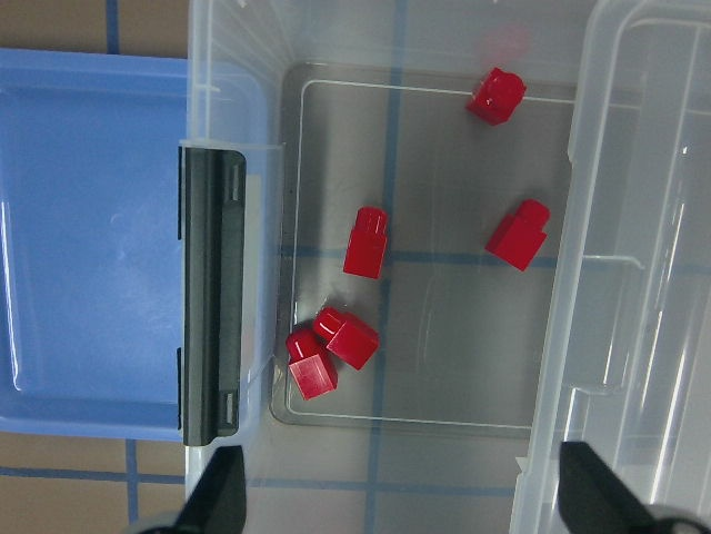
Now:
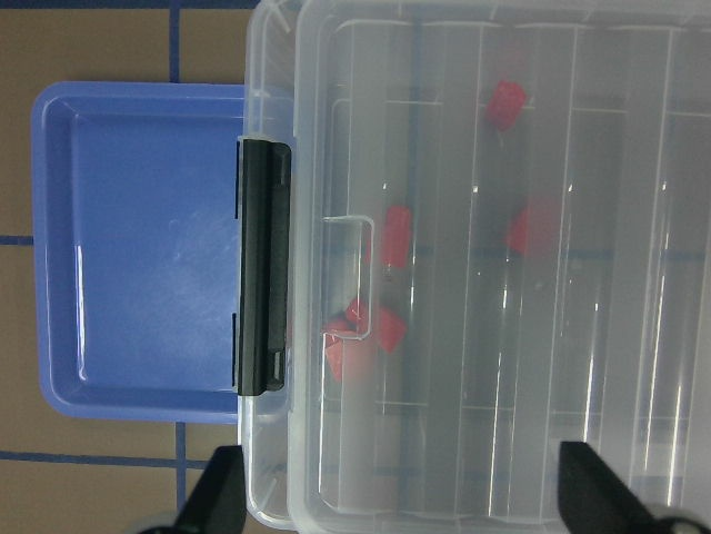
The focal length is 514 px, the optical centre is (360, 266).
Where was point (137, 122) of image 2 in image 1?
[70, 100]
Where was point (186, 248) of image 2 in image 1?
[131, 246]
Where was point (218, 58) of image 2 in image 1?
[165, 25]
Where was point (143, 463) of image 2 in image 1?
[90, 479]
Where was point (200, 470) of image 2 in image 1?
[154, 483]
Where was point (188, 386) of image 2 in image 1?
[138, 397]
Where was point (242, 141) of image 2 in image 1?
[184, 149]
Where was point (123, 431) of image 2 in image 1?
[66, 445]
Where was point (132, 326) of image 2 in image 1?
[72, 332]
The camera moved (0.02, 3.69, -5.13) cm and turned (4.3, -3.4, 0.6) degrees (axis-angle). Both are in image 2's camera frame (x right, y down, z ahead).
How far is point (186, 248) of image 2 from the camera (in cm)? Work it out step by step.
Same point in image 1: (131, 246)
Lens distortion: small
Without the rotation = (131, 246) rotated by (-4.3, 3.4, -0.6) degrees = (167, 287)
Parallax in y = 287 - 248 = 39 px
Pixels from centre = 287 - 266 = 21 px
Depth = (focal length * move down - pixels from centre * move ahead) / parallax = (514 * 3.69 - 21 * (-5.13)) / 39 = (1896.66 - (-107.73)) / 39 = 2004.39 / 39 = 51.4 cm
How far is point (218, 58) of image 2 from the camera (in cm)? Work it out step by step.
Same point in image 1: (165, 25)
Lens distortion: small
Without the rotation = (165, 25) rotated by (-4.3, 3.4, -0.6) degrees = (202, 77)
Parallax in y = 77 - 58 = 19 px
Pixels from centre = 77 - 266 = -189 px
Depth = (focal length * move down - pixels from centre * move ahead) / parallax = (514 * 3.69 - (-189) * (-5.13)) / 19 = (1896.66 - 969.57) / 19 = 927.09 / 19 = 48.8 cm
